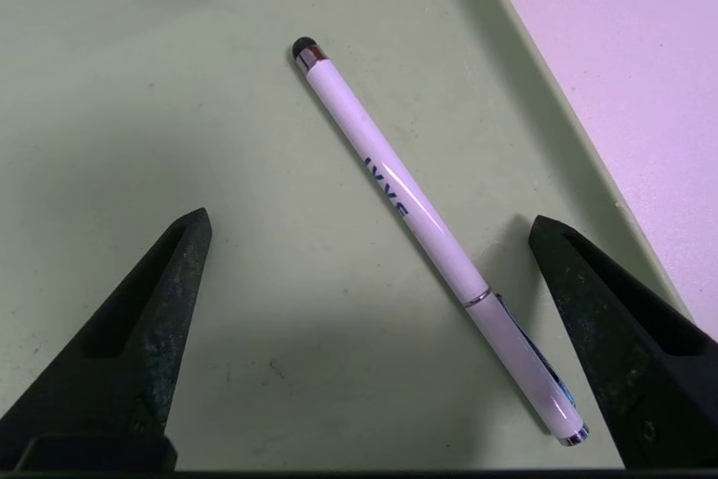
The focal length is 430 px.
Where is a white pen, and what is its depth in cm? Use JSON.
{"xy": [536, 378], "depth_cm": 11.7}
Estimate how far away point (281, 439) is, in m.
0.121
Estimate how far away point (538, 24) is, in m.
0.136
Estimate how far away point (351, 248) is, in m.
0.127
